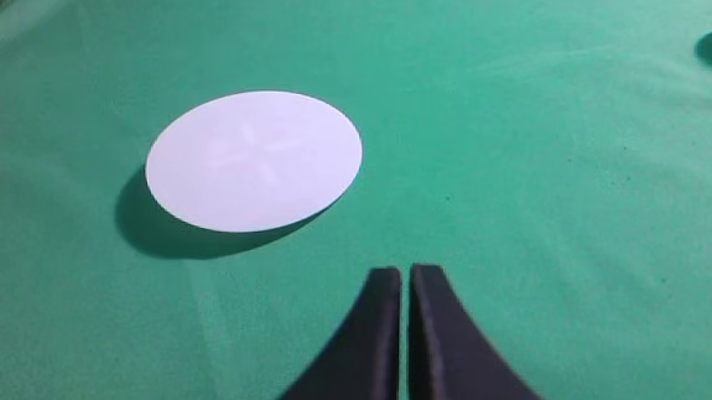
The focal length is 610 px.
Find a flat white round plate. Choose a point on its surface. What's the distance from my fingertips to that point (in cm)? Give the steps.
Where the fingertips would meet: pixel (407, 313), depth ~ 12.0 cm
Flat white round plate: pixel (253, 160), depth ~ 34.1 cm
Ahead = object depth - fingertip depth = 34.1 - 12.0 = 22.1 cm
Right of the fingertips ~ -8.2 cm
Down from the fingertips ~ -2.8 cm
Straight-line distance = sqrt(ahead**2 + right**2 + down**2) = sqrt(22.1**2 + (-8.2)**2 + (-2.8)**2) = 23.7 cm
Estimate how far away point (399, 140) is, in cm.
35.3
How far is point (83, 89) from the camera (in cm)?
43.2
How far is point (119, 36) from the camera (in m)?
0.490
